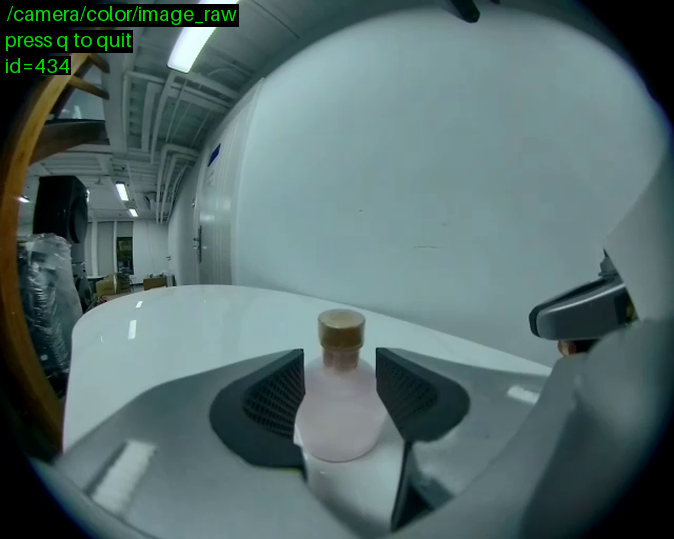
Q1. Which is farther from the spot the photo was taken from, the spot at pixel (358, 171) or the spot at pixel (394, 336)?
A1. the spot at pixel (358, 171)

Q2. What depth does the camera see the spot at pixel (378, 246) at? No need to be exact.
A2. 0.37m

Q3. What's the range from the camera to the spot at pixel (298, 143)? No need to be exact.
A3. 0.47m

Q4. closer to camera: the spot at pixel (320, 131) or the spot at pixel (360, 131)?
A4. the spot at pixel (360, 131)

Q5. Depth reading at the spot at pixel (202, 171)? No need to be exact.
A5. 1.12m

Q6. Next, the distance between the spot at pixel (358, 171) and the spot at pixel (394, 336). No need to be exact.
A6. 0.40m

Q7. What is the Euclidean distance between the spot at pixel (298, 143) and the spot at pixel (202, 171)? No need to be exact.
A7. 1.45m

